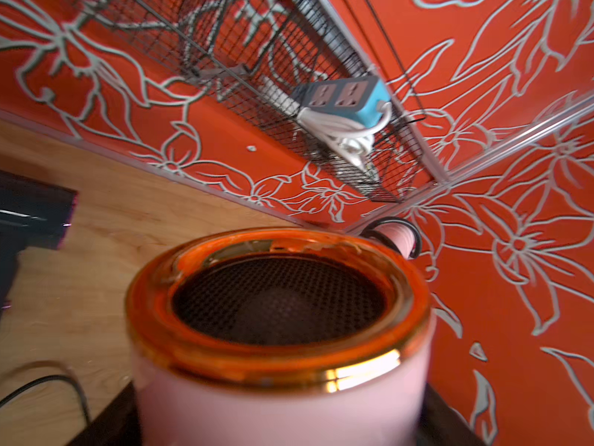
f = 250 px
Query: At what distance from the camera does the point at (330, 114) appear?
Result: Around 30.3cm.
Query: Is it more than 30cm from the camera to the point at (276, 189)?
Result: Yep.
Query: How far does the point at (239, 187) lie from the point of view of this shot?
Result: Around 62.1cm.
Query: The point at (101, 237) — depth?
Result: Around 35.7cm.
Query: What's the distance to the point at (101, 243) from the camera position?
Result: Around 35.3cm.
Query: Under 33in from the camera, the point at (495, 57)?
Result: Yep.
